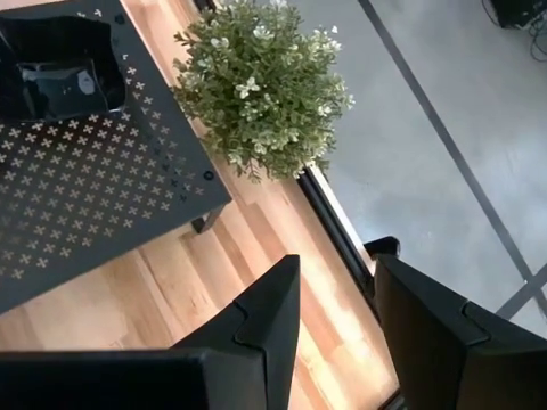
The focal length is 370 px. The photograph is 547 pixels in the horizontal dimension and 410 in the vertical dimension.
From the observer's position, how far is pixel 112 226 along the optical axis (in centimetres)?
30.8

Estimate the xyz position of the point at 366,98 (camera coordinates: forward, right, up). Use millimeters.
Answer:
(1745, 449, 513)

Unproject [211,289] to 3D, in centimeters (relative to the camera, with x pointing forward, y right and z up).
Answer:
(46.6, -7.6, -10.5)

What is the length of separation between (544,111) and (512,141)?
429 millimetres

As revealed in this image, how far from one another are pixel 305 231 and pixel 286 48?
261 millimetres

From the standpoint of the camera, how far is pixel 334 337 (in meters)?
0.494

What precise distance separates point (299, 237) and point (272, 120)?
0.202 metres

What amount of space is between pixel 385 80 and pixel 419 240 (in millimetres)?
825

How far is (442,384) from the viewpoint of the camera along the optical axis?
0.206ft

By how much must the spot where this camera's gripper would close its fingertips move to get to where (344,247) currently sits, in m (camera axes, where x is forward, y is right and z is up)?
(0.414, 0.082, -0.042)

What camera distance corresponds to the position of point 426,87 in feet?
6.198

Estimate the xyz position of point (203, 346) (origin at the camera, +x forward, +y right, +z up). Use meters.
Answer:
(0.059, -0.011, -0.022)

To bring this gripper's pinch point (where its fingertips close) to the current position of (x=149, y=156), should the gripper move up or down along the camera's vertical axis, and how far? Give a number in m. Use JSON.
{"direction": "up", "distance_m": 0.061}

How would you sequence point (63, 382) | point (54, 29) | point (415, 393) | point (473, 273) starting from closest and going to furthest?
point (63, 382)
point (415, 393)
point (54, 29)
point (473, 273)

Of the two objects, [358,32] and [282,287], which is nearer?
[282,287]

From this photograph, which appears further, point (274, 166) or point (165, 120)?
point (274, 166)

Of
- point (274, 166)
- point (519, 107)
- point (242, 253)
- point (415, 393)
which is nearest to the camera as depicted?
point (415, 393)

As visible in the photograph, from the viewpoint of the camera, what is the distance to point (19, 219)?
0.953 ft

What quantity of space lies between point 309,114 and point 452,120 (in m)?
1.807

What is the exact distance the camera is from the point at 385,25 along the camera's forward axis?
192.8cm

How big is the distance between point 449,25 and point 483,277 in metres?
1.477

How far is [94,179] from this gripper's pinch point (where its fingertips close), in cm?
26.8

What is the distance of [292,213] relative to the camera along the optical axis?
52.5 centimetres

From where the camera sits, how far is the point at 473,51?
2094 mm

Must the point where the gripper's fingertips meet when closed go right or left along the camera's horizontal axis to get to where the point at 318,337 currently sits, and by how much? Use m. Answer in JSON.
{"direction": "right", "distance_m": 0.040}

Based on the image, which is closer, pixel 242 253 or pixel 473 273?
pixel 242 253

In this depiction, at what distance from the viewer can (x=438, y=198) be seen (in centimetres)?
169.9
